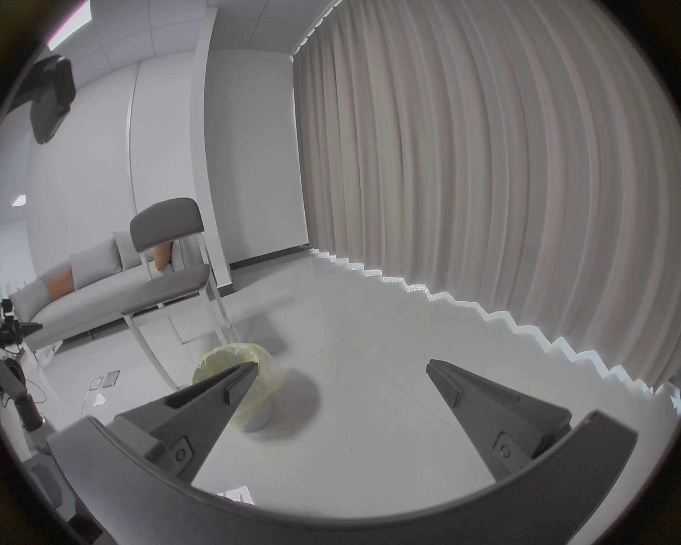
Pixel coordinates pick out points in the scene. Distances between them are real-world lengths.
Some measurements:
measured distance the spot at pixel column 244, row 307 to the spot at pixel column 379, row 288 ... 1.0 m
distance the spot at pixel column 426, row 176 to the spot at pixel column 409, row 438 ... 1.3 m
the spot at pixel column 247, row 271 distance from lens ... 2.0 m
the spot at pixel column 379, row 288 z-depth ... 1.3 m
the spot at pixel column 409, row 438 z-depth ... 0.4 m
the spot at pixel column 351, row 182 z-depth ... 1.5 m
